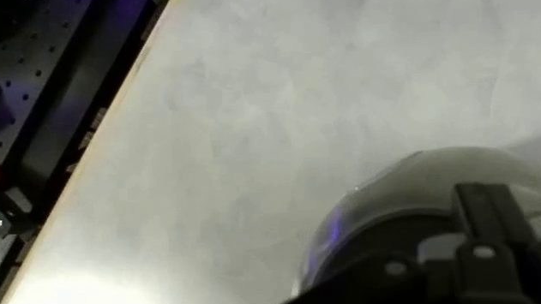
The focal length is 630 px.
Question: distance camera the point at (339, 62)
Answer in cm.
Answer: 46.4 cm

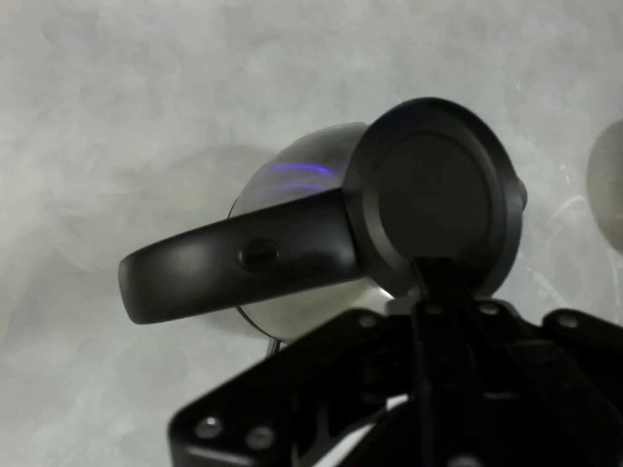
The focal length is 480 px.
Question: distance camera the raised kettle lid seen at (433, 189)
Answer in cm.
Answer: 19.9 cm

